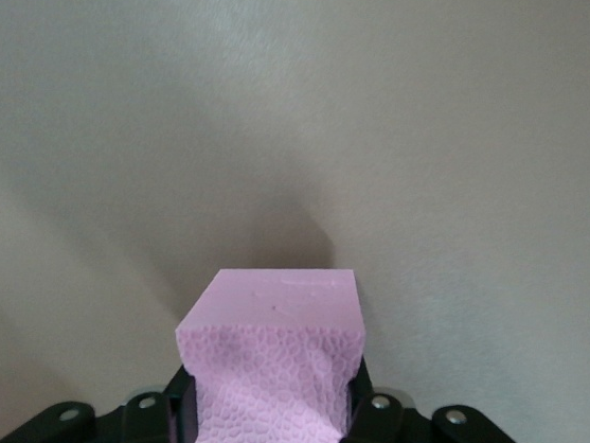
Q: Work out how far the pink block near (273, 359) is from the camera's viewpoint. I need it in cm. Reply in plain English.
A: The range from the camera to the pink block near (273, 359) is 13 cm.
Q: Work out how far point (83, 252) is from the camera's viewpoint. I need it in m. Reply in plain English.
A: The z-distance from the camera to point (83, 252) is 0.21 m.
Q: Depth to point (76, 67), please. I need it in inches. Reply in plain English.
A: The range from the camera to point (76, 67) is 8 in.
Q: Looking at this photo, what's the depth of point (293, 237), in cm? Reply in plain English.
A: The camera sees point (293, 237) at a depth of 20 cm.
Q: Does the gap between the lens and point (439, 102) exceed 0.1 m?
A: Yep
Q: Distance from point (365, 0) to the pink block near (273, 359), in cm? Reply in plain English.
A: From the pink block near (273, 359) to point (365, 0) it is 16 cm.
